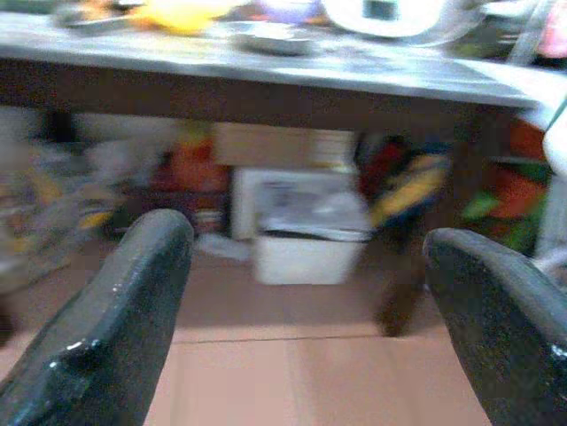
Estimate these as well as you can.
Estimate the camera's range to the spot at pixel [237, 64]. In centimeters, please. The depth of the spot at pixel [237, 64] is 53.8 centimeters.
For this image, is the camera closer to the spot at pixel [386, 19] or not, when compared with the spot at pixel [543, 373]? Nope.
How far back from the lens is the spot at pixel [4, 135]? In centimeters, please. The spot at pixel [4, 135] is at a depth of 98.7 centimeters.
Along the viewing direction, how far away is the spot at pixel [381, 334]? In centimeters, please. The spot at pixel [381, 334] lies at roughly 104.4 centimeters from the camera.
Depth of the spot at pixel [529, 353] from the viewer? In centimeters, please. Measured from the camera, the spot at pixel [529, 353] is 6.3 centimeters away.
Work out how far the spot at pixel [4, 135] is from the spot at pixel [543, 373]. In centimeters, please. The segment joining the spot at pixel [4, 135] and the spot at pixel [543, 373] has a length of 125.8 centimeters.
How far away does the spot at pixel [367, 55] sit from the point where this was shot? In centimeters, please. The spot at pixel [367, 55] has a depth from the camera of 73.0 centimeters.
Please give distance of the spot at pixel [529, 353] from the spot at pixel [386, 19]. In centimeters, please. The real-world distance between the spot at pixel [529, 353] and the spot at pixel [386, 19] is approximately 99.5 centimeters.
